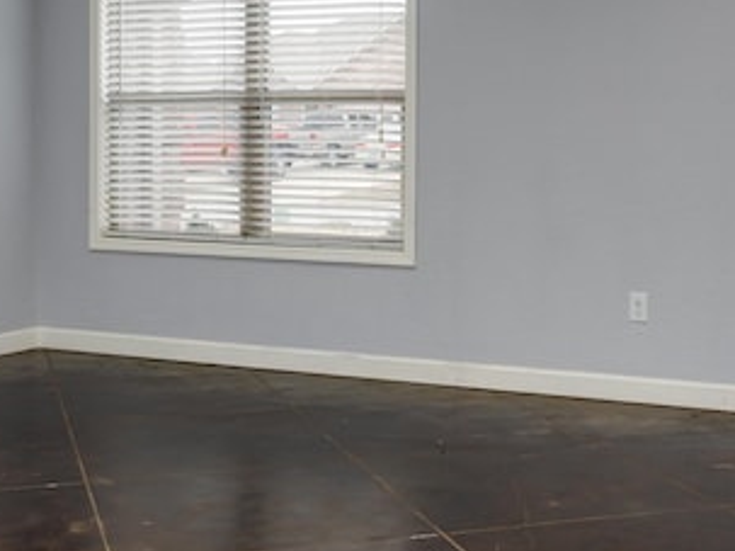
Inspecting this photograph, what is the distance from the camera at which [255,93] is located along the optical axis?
19.0 feet

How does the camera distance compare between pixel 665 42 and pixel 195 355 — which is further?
pixel 195 355

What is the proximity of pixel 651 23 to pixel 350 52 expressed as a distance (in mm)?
1408

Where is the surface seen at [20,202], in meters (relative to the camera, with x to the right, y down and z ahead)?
(-1.76, -0.37, 6.26)

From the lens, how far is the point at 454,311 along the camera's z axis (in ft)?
17.6

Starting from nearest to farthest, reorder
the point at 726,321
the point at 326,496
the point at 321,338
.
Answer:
the point at 326,496 → the point at 726,321 → the point at 321,338

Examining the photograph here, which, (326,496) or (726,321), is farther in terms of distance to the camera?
(726,321)

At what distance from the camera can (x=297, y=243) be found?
5.72 meters

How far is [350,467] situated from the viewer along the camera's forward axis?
13.2ft

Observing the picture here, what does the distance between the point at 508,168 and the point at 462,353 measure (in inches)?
32.9

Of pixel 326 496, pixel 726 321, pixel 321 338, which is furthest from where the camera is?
pixel 321 338

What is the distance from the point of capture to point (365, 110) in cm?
554

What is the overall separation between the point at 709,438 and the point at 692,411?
1.44 ft

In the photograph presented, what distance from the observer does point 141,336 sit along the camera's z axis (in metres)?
6.11

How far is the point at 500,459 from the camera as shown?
4112 millimetres

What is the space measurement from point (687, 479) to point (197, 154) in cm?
310

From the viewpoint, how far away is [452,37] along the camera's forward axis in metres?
5.26

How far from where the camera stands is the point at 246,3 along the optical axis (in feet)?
19.0

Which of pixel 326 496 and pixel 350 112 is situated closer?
pixel 326 496

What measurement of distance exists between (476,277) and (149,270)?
1.75m

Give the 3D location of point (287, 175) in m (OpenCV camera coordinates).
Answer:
(-0.38, -0.47, 5.77)

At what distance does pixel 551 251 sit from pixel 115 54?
8.24ft

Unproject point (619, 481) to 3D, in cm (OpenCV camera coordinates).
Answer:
(79, 65, 383)
